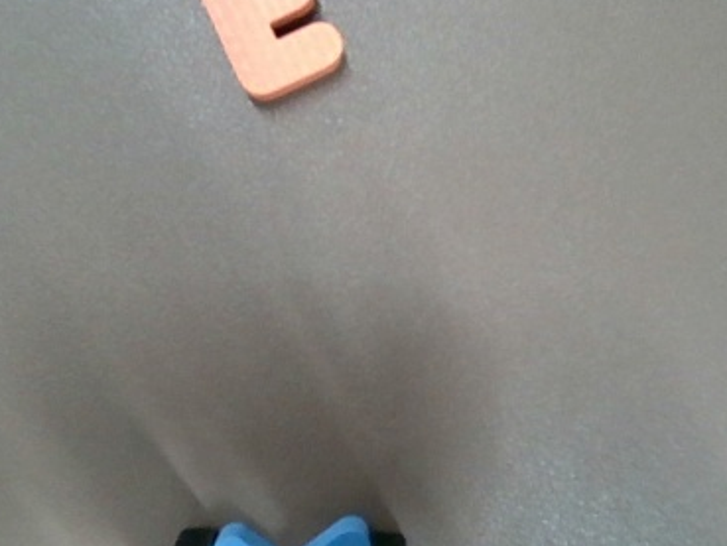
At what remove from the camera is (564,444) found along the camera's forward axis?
154mm

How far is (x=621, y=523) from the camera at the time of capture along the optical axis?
0.16 metres

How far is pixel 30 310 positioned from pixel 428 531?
9.2cm

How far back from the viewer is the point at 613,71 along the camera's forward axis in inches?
5.84

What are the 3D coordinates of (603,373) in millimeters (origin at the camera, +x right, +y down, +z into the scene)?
(48, 20, 153)

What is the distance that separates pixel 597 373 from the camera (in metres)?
0.15

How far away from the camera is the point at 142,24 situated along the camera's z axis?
0.15 m

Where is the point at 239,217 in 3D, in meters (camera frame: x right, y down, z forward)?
(-0.024, -0.011, 0.149)

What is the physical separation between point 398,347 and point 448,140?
4.1 cm

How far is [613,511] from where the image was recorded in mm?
155

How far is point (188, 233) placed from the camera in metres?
0.15

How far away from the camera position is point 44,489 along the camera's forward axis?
153 mm

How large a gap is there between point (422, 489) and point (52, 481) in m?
0.08

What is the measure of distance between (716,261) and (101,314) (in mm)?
122

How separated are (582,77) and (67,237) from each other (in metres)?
0.10

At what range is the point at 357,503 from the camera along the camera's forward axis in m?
0.15

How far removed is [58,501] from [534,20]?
0.14 metres

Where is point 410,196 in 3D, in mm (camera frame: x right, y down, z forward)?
(9, -15, 150)
